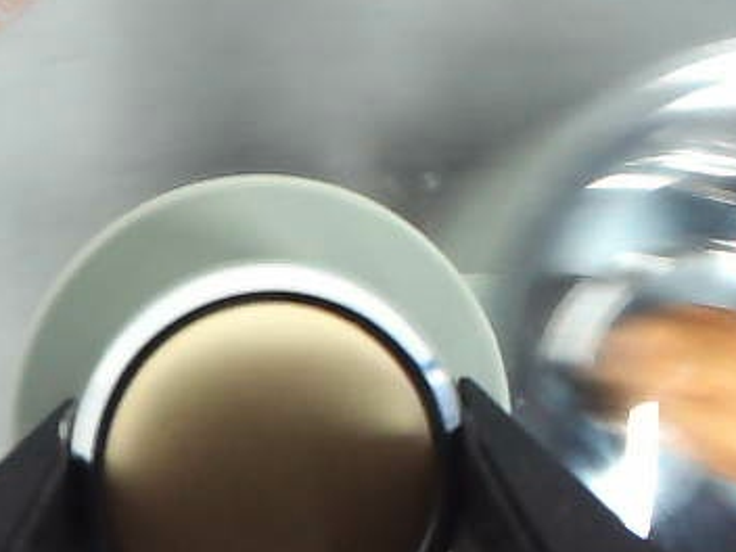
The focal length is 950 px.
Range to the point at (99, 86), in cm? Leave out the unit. 40.0
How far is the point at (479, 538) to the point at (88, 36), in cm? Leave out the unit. 34.7
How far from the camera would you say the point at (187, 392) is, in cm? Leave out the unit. 10.8
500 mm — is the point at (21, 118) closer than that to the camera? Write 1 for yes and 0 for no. 1
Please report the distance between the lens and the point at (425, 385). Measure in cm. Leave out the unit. 11.2
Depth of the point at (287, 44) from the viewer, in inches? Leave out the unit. 16.2
